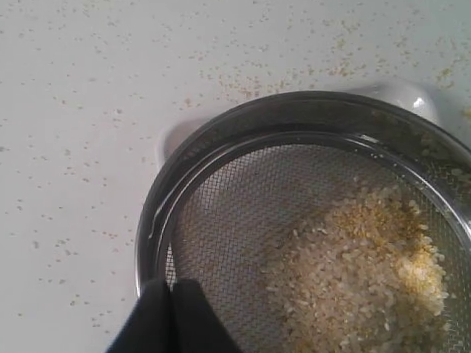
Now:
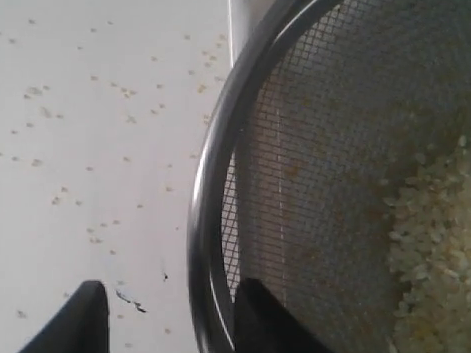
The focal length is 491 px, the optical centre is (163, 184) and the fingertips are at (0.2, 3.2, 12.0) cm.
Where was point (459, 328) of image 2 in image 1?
[318, 338]
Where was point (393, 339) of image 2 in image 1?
out of view
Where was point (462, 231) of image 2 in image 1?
[304, 278]
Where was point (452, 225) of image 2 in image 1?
[299, 276]
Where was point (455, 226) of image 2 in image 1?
[301, 276]
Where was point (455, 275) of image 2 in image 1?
[307, 303]
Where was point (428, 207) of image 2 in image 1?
[285, 270]
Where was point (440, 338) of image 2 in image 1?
[312, 348]
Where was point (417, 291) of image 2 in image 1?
[290, 320]
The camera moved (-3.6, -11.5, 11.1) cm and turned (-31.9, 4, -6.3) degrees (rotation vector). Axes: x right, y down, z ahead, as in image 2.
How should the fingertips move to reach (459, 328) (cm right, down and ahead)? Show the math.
Same point in image 1: (318, 338)
Lens distortion: small
Without the rotation = (318, 338) rotated by (31.9, -4, 6.3) degrees = (275, 71)
Shift in y = 71 - 328 = -257 px
Pixels from centre = 71 - 184 = -113 px
Depth = (focal length · move down - pixels from centre · move ahead) / shift = (491 · (-11.5) - (-113) · 11.1) / (-257) = (-5646.5 - (-1254.3)) / (-257) = -4392.2 / (-257) = 17.1 cm
Right of the camera ≈ 10.2 cm
Down from the camera ≈ 4.9 cm
From the fingertips = (right, down, depth) - fingertips = (10.2, 4.9, 17.1) - (0.2, 3.2, 12.0) = (10.0, 1.7, 5.1) cm
Between the fingers? no
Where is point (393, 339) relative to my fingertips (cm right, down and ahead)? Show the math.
Same point in image 1: out of view, so can't triangulate
Depth by eye ≈ 17.6 cm
Right of the camera ≈ 8.1 cm
Down from the camera ≈ 5.5 cm
From the fingertips = (right, down, depth) - fingertips = (8.1, 5.5, 17.6) - (0.2, 3.2, 12.0) = (7.9, 2.3, 5.6) cm
Between the fingers? no
